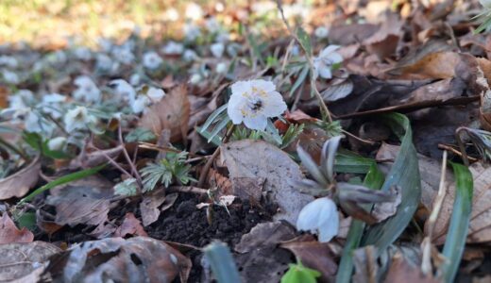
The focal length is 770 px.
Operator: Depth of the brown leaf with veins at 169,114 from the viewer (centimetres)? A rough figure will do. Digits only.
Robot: 36
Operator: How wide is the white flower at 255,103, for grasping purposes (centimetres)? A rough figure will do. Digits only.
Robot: 2
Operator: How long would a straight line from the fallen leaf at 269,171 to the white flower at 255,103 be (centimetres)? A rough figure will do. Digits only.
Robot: 3
